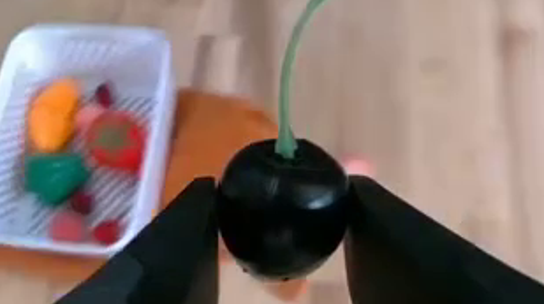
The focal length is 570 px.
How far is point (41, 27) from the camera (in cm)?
52.1
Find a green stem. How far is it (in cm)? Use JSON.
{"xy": [286, 144], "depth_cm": 10.2}
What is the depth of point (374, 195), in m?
0.095
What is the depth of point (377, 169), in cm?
53.8
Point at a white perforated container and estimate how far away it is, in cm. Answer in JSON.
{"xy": [94, 53], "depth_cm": 54.1}
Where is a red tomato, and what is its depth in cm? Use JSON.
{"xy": [113, 136], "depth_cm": 50.7}
